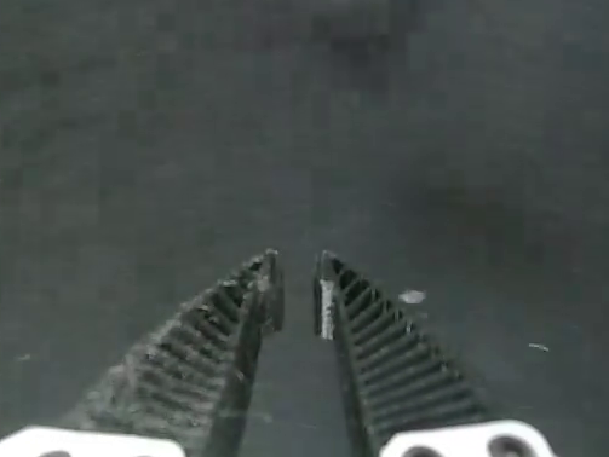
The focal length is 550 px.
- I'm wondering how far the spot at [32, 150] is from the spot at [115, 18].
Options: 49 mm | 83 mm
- 49 mm
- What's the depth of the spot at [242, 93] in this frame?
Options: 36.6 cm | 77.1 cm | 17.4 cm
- 17.4 cm
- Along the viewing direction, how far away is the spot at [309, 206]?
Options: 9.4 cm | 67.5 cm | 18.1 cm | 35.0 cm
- 18.1 cm
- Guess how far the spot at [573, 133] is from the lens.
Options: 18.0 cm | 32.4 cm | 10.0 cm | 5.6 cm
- 18.0 cm
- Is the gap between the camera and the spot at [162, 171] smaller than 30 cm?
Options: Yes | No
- Yes
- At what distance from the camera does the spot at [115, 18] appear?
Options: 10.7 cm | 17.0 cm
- 17.0 cm
